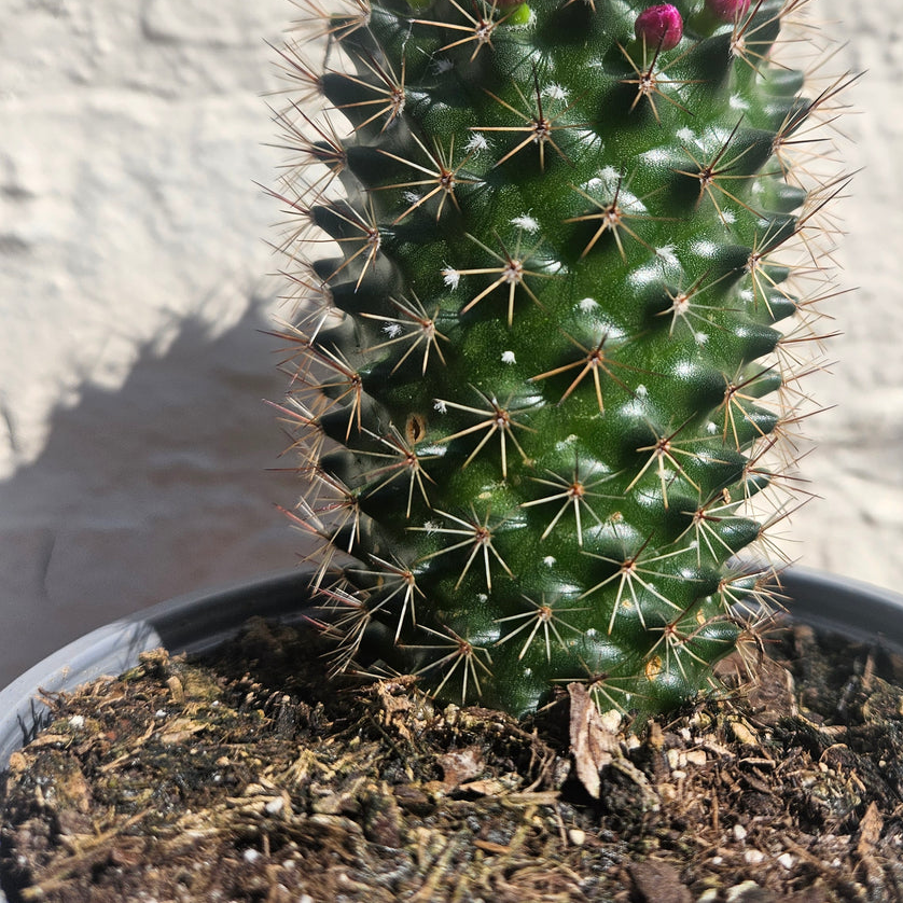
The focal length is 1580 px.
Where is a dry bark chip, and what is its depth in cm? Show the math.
Location: (589, 738)
Endpoints: (579, 684), (597, 797)
Apparent size = √((597 − 579)² + (797 − 684)²) = 114 px
True size ≈ 1.3 cm
Distance = focal length × true size ÷ apparent size = 1580 × 1.3 ÷ 114 = 18.0 cm
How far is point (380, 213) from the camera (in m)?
0.184
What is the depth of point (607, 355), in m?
0.174
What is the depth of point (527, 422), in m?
0.175
